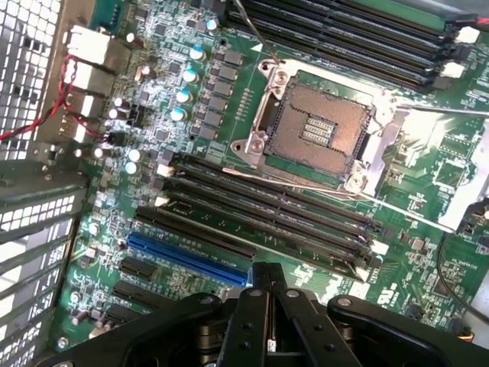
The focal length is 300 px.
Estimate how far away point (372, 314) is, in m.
0.10
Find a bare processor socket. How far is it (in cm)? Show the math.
Position in the image: (321, 126)
Opposite edges: (276, 116), (361, 144)
Size in pixels = sqrt((361 - 276)^2 + (144 - 116)^2) = 89 px
True size ≈ 5.9 cm
Depth = focal length * true size / size in pixels = 300 * 5.9 / 89 = 19.9 cm
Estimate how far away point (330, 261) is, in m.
0.20
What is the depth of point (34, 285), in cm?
20.2
